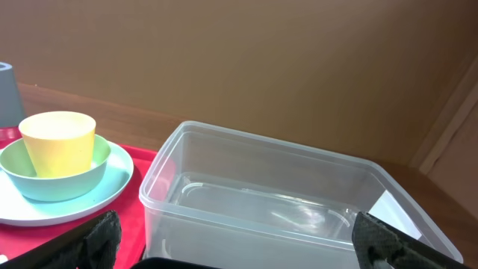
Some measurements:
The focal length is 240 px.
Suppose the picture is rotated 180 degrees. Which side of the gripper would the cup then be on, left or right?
right
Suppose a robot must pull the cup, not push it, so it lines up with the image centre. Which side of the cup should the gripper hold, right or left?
right
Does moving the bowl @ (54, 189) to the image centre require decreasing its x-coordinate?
no
